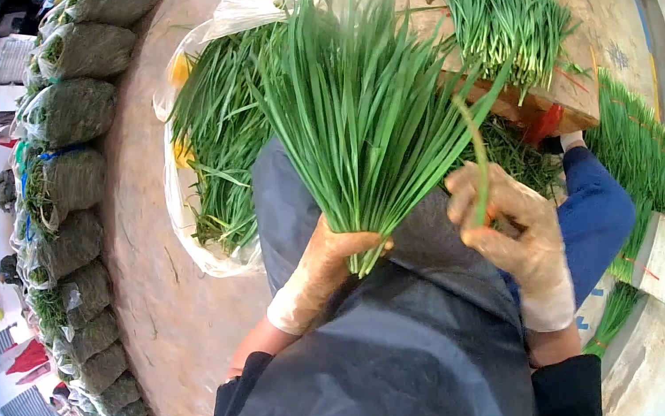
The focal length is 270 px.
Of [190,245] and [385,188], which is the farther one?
[190,245]

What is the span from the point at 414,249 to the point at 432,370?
201 millimetres

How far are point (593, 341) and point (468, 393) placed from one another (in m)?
1.02

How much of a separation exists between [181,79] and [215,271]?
1.381 feet

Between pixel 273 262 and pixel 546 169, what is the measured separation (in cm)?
82.3

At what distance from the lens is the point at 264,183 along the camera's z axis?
16.98 inches

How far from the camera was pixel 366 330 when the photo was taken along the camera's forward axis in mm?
291

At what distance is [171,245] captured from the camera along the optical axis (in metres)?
1.09

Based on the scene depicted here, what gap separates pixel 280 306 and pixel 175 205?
356mm

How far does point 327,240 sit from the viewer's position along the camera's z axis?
0.980 ft

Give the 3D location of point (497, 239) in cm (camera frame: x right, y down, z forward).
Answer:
(11.2, 2.0, 16.0)

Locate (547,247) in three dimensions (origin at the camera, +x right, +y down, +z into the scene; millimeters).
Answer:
(158, 27, 152)

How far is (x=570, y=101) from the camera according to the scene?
35.9 centimetres

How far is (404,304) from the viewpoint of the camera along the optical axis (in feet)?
1.09

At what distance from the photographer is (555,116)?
0.41 m

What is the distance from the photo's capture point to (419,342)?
0.25 metres

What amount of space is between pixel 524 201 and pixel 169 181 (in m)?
0.61

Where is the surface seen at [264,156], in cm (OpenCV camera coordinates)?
(-11.1, -8.3, 42.6)

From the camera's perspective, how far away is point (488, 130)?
23.49 inches
